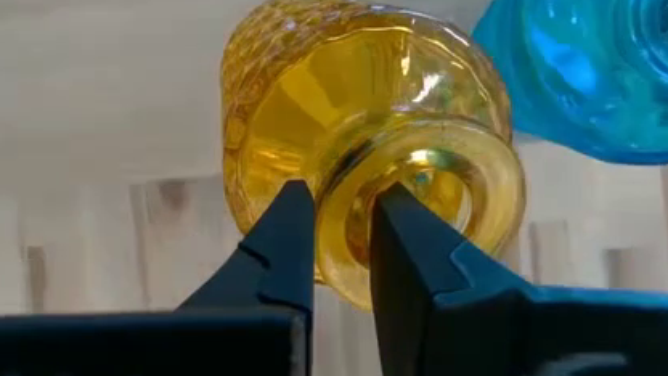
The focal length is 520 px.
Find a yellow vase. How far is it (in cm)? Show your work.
Location: (365, 103)
Edge pixels: (223, 152), (510, 146)
Size in the image = √((510 - 223)² + (152 - 146)²) = 287 px
Real size ≈ 6.7 cm
Depth = focal length × real size / size in the image = 520 × 6.7 / 287 = 12.1 cm
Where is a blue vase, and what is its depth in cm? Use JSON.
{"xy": [633, 26], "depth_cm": 12.4}
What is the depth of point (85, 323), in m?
0.035
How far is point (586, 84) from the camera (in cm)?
12.9
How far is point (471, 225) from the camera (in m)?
0.110
